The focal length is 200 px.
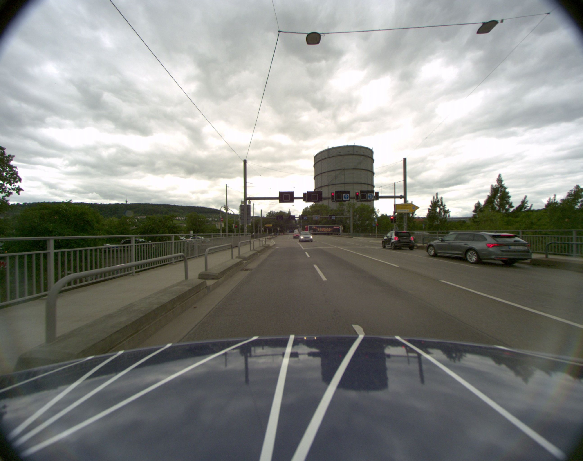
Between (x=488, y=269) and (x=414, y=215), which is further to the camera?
(x=414, y=215)

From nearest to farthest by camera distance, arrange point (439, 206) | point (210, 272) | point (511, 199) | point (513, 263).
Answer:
point (210, 272)
point (513, 263)
point (511, 199)
point (439, 206)

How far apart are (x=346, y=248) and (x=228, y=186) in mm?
31144

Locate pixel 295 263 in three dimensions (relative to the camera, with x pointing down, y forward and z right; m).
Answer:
(1.56, 10.29, 0.14)

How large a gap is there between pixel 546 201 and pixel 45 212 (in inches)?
2595

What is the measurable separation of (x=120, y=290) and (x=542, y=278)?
43.6 feet

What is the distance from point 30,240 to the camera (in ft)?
70.9

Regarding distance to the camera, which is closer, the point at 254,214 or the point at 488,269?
the point at 488,269

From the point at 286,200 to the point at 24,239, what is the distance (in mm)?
27929

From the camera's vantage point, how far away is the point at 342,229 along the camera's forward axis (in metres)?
78.7

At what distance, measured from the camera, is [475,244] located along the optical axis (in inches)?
364

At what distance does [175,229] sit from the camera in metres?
25.0

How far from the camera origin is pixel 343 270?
857cm

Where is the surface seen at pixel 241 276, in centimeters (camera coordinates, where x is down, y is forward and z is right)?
(168, 794, -199)

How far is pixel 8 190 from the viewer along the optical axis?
95.5 feet

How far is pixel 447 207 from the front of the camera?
2992 cm

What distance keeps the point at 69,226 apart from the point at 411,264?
35.2m

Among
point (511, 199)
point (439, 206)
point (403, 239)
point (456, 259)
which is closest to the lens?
point (456, 259)

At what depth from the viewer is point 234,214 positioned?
136 ft

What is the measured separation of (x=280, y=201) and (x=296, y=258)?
12781 mm

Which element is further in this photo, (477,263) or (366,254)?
(366,254)

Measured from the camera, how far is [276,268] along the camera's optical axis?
933 cm

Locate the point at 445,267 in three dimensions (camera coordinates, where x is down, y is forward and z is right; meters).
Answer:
(1.53, 8.92, 6.64)
